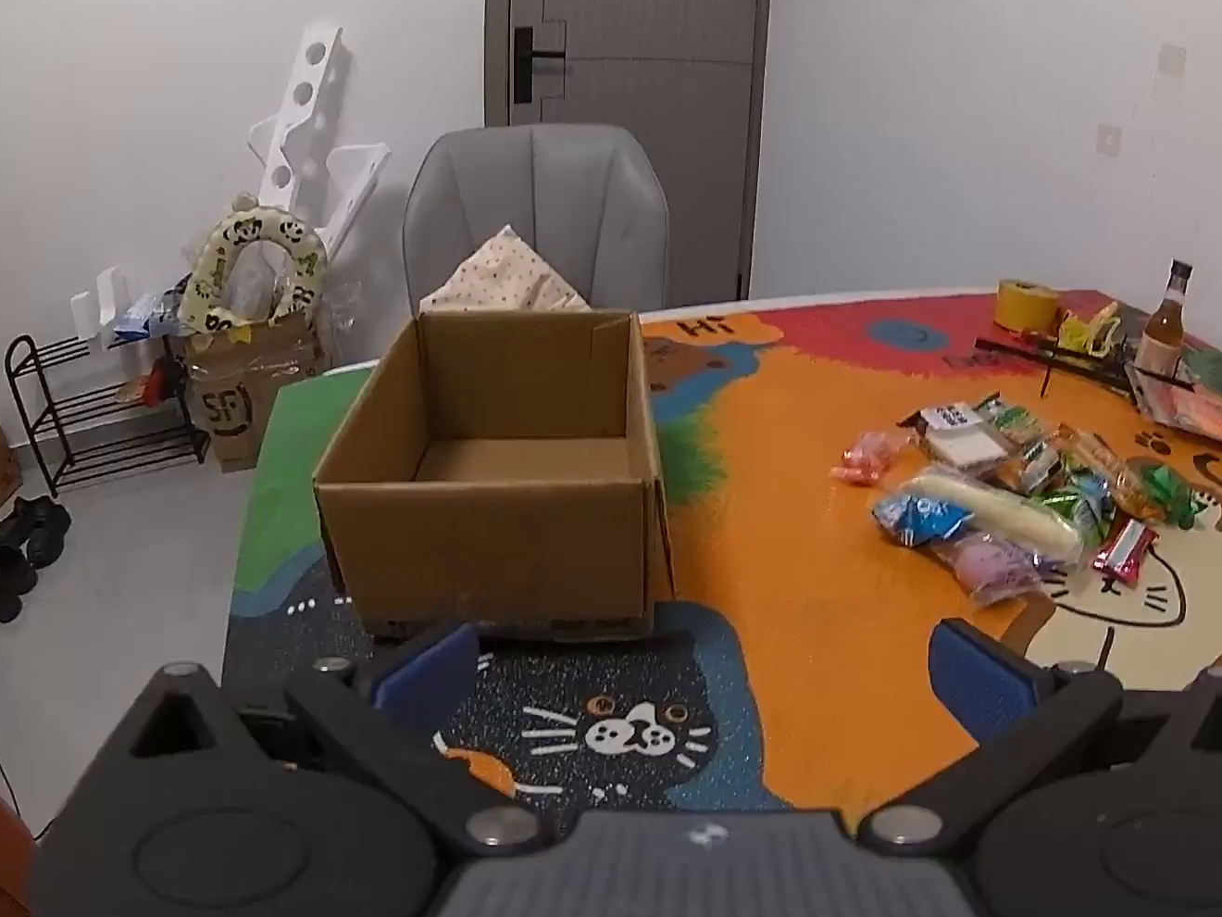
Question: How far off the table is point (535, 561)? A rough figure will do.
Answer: Its height is 62 mm.

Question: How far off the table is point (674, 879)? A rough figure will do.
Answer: It's 202 mm up.

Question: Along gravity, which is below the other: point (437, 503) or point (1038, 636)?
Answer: Point (1038, 636) is lower.

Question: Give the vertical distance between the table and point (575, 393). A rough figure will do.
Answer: It's 45 mm up.

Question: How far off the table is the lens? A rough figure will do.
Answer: It's 261 mm up.

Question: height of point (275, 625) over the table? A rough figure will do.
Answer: Its height is 0 mm.

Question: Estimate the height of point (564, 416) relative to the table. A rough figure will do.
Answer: It's 27 mm up.

